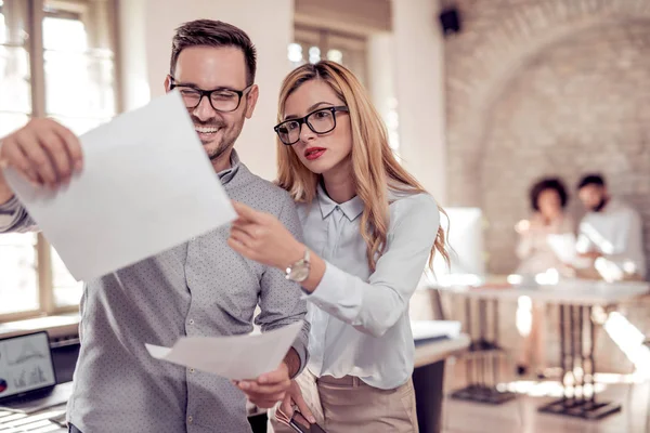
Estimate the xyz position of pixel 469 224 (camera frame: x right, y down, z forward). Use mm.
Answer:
(1008, 57, 5332)

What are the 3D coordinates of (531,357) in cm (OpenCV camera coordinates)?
(181, 124, 671)

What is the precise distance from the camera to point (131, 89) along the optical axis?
452 cm

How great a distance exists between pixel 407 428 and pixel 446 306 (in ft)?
18.2

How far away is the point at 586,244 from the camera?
6578 millimetres

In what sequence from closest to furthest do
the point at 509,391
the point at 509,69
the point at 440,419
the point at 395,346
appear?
the point at 395,346
the point at 440,419
the point at 509,391
the point at 509,69

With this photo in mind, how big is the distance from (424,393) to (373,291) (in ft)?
6.06

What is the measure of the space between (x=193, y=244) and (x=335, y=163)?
0.41 m

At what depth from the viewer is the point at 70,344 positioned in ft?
7.96

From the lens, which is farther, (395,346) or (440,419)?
(440,419)

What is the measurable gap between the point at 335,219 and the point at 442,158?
5622 millimetres

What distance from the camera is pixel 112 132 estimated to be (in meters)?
1.04

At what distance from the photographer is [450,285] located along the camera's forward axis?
566 cm

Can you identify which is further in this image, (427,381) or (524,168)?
(524,168)

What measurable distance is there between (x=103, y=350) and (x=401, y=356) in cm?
67

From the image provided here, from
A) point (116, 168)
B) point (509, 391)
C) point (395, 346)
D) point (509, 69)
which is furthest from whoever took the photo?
point (509, 69)

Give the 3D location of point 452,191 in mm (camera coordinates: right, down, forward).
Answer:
(1204, -241, 7234)

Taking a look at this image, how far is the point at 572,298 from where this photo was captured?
4945 mm

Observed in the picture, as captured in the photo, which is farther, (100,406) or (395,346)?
(395,346)

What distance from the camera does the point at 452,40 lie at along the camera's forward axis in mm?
7223

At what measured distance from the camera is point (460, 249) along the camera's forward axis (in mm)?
5434

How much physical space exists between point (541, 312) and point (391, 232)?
5.44 metres

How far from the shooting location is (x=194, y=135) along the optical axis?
1031 mm
